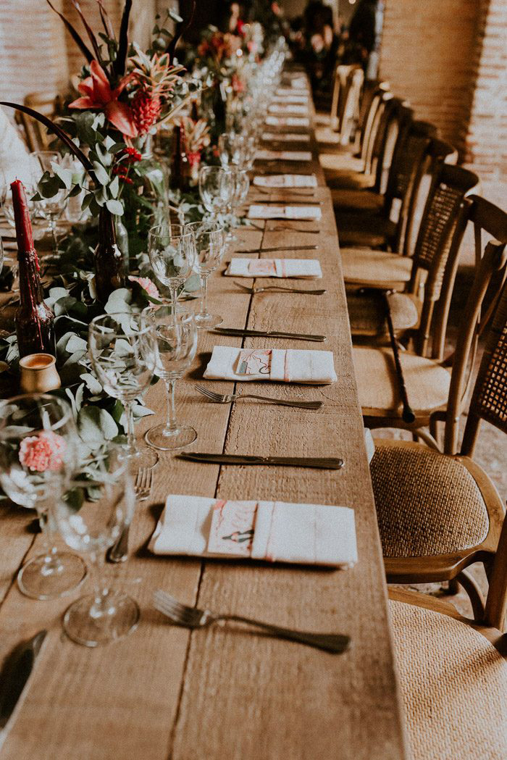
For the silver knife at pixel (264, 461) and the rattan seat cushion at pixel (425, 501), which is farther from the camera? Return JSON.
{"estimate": "rattan seat cushion"}
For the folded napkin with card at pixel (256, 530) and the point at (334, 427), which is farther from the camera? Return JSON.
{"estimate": "point at (334, 427)"}
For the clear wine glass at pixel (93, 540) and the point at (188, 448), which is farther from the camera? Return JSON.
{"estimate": "point at (188, 448)"}
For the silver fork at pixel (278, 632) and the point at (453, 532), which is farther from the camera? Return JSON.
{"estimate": "point at (453, 532)"}
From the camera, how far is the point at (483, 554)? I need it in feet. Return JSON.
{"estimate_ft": 5.2}
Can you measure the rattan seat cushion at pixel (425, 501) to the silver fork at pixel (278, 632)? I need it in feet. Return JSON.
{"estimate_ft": 2.2}
